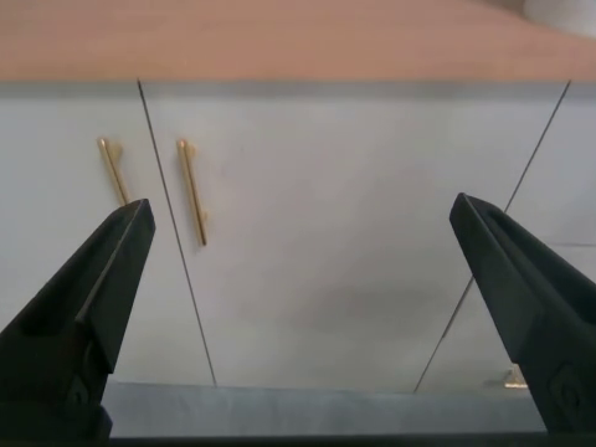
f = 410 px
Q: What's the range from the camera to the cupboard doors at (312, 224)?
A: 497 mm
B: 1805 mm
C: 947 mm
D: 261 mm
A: A
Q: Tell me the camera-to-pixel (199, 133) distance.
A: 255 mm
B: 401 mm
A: B
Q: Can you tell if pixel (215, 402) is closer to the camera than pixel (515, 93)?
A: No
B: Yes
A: A
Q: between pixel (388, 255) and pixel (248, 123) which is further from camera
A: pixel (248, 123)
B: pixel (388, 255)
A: B
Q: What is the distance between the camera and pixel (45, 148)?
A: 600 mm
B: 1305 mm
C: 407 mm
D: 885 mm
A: C
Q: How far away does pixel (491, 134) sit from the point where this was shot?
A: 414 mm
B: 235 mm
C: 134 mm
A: A
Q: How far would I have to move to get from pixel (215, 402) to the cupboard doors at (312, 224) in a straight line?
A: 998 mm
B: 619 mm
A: B
